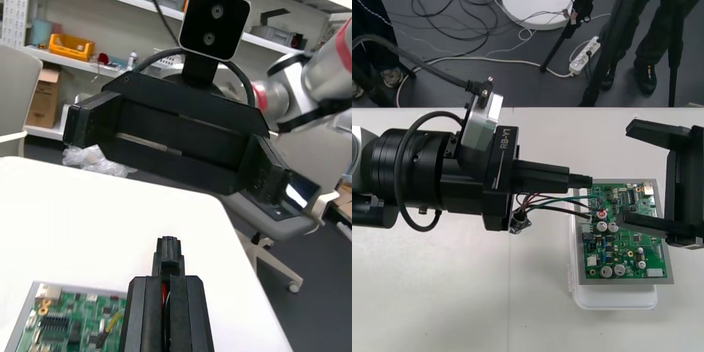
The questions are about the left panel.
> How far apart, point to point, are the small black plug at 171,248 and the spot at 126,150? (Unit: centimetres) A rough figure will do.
10 cm
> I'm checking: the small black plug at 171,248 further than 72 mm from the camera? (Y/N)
Y
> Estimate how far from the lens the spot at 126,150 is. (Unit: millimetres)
211 mm
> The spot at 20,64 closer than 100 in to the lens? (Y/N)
Y
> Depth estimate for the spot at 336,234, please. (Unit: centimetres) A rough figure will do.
276 cm
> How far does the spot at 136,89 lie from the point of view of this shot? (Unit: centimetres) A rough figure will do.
20 cm
